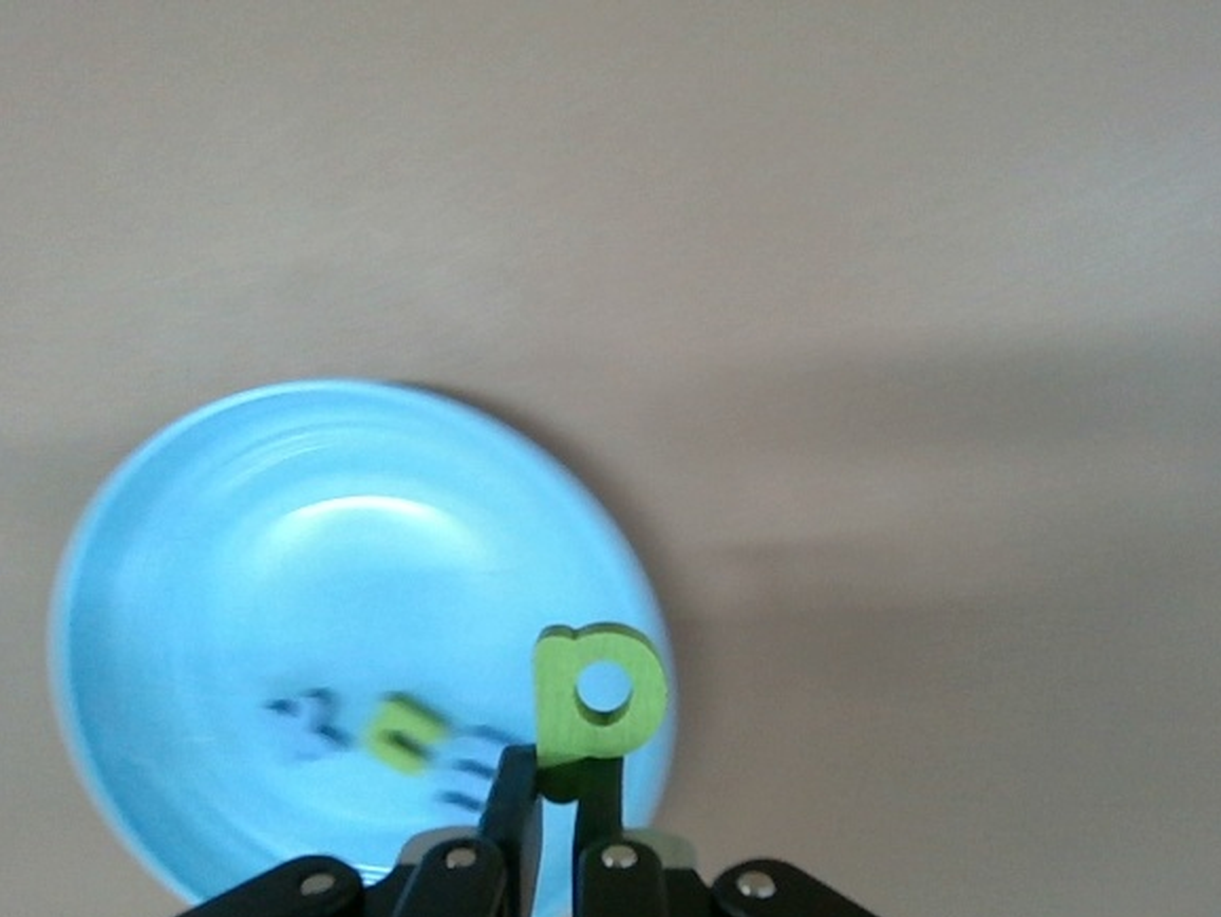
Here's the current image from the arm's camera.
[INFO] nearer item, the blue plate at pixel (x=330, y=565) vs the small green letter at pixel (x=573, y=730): The small green letter
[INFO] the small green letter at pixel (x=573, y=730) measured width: 2.4 cm
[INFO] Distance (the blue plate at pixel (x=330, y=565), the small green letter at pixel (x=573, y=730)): 15.2 cm
